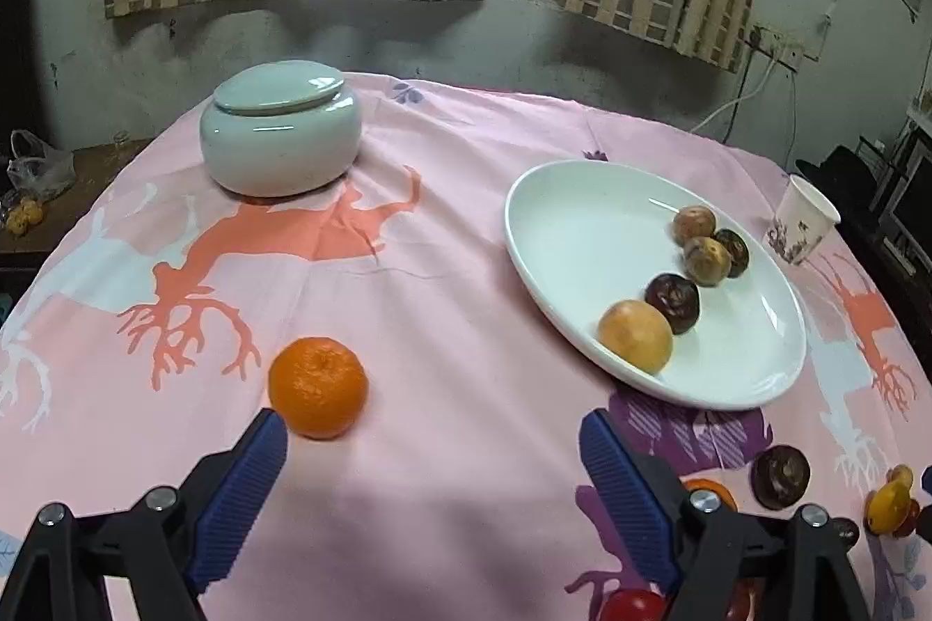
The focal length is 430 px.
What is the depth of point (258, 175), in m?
0.292
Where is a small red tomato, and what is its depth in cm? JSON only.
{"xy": [630, 613], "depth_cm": 12.2}
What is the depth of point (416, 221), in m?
0.305
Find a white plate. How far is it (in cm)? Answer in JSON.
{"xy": [588, 230], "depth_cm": 32.1}
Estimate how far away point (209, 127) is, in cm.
27.7
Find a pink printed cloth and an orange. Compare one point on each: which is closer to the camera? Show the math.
Pink printed cloth: at (425, 569), depth ≈ 15.1 cm
Orange: at (317, 381), depth ≈ 17.8 cm
Depths: 15.1 < 17.8
Answer: pink printed cloth
